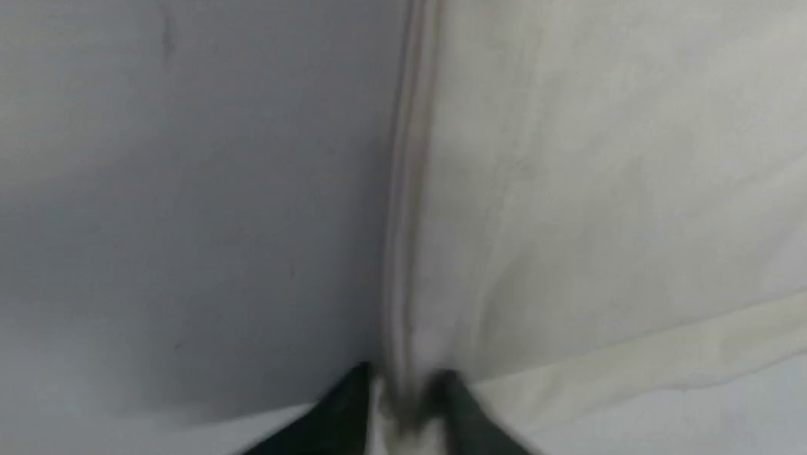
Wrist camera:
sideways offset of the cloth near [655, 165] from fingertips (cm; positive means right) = 5.8
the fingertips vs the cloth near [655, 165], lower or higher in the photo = lower
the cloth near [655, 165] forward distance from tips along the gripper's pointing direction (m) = 0.033
